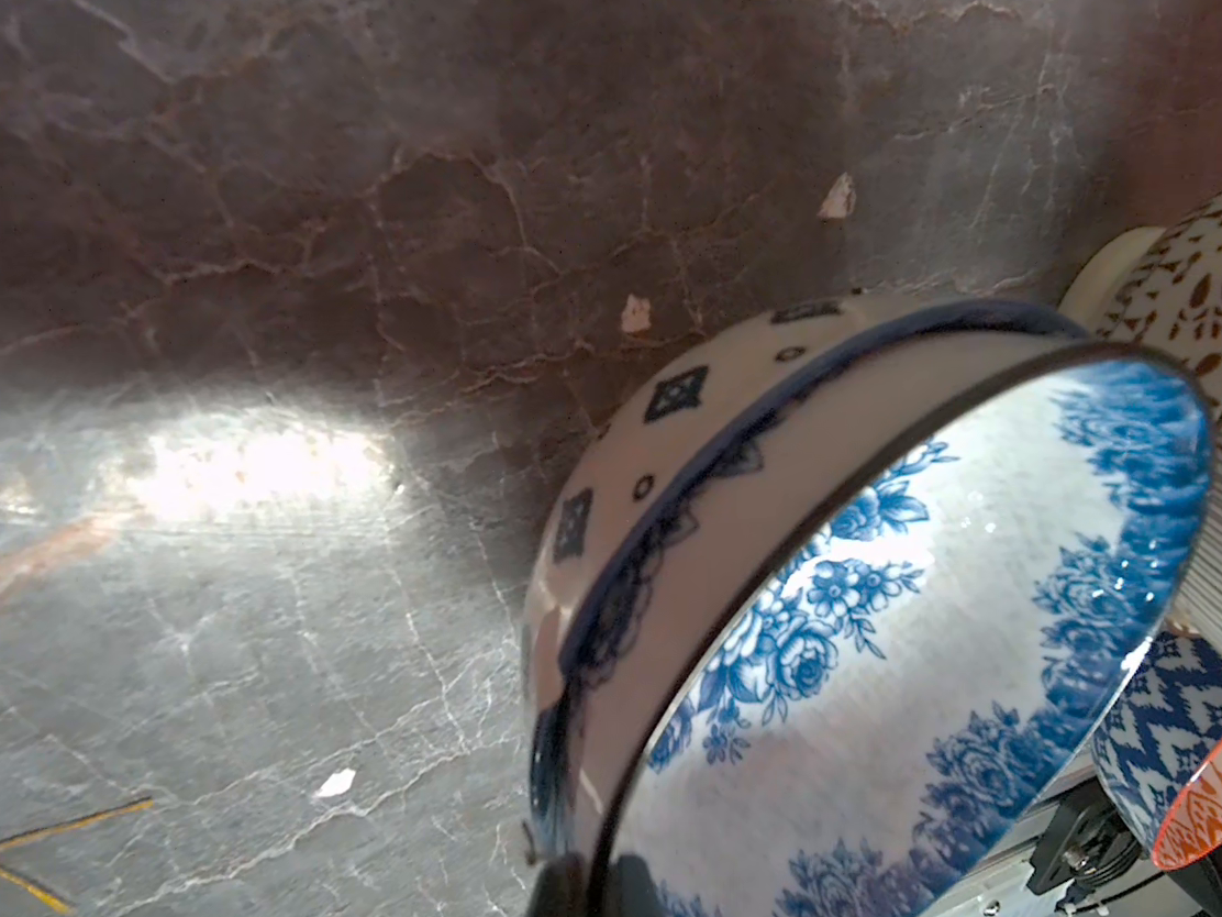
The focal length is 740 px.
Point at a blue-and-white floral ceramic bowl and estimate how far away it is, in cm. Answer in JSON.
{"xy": [854, 638], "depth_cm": 16.2}
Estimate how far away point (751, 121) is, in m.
0.13
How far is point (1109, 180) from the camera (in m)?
0.18
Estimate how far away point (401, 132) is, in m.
0.11
